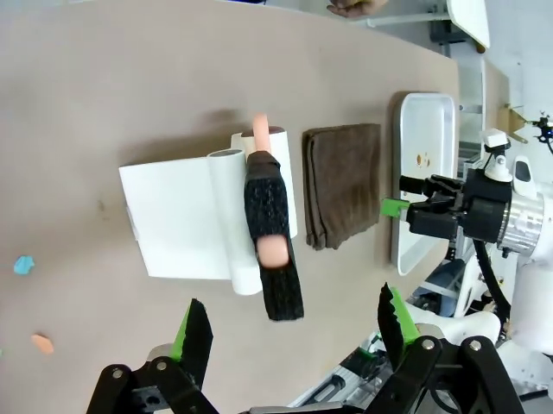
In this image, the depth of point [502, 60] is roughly 251.2 cm.
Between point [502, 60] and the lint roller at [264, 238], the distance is 385.4 cm.
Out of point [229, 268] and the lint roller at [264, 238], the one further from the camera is point [229, 268].
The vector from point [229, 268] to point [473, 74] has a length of 412.0 cm.
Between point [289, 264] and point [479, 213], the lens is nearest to point [289, 264].
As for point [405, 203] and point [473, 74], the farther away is point [473, 74].
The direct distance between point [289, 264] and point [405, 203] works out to 24.9 cm.
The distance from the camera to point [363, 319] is 60.2 cm.
